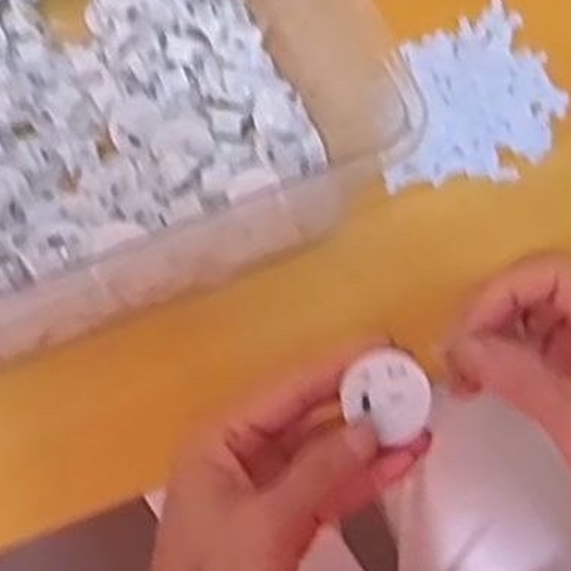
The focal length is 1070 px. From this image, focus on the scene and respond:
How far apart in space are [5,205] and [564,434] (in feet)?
1.017

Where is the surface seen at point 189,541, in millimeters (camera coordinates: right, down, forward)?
(-32, 85, 359)

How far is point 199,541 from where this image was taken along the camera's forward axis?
14.12 inches

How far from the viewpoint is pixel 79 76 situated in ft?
1.901

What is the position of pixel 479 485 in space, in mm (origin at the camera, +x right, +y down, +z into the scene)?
(102, 105, 566)

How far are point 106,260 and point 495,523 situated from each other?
0.810 ft

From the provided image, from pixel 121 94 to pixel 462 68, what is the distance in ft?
0.628

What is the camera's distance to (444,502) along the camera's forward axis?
0.575m

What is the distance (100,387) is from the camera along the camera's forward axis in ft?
2.389

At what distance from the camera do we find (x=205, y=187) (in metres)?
0.537

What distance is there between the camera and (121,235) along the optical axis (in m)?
0.531

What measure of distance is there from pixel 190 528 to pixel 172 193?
8.76 inches

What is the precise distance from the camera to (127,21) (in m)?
0.586

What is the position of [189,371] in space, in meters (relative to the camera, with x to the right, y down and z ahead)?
(-0.068, 0.061, 0.763)

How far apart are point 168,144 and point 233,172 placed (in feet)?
0.142

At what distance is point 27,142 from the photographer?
1.865 ft

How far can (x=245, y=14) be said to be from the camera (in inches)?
23.03

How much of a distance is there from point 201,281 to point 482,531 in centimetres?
20.1
